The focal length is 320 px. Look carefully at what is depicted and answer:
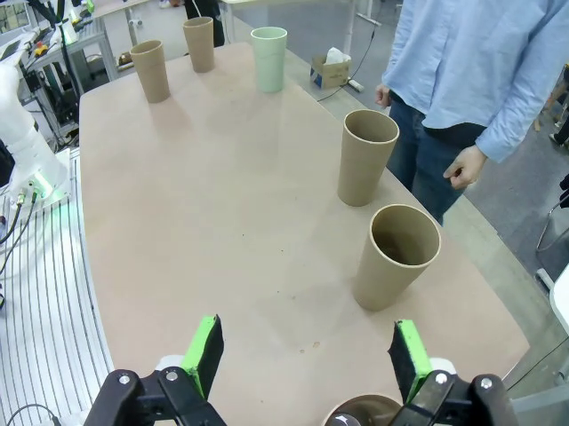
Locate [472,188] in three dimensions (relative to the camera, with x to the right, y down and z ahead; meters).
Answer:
(1.215, -0.230, 1.784)

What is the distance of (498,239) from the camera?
5.116ft

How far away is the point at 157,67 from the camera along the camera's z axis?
69.3cm

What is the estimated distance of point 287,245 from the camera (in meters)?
0.52

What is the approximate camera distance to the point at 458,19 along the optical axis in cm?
46.9

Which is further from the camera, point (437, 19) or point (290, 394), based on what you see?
point (437, 19)

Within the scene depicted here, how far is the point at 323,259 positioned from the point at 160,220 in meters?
0.30

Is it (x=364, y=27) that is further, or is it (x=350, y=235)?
(x=364, y=27)

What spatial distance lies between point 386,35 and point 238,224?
12.556 feet

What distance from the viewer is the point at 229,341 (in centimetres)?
42.6

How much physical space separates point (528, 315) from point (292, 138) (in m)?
1.56

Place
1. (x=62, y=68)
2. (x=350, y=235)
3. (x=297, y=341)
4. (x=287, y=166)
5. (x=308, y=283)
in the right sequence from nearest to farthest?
(x=297, y=341)
(x=308, y=283)
(x=350, y=235)
(x=287, y=166)
(x=62, y=68)

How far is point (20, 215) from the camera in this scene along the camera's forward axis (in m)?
0.71

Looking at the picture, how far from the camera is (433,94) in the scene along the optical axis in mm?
650

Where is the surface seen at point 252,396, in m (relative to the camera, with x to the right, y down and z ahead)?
(-0.042, 0.230, 0.380)

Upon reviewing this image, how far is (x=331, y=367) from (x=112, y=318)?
342mm

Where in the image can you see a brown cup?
(397, 256)

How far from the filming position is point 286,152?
0.65 metres
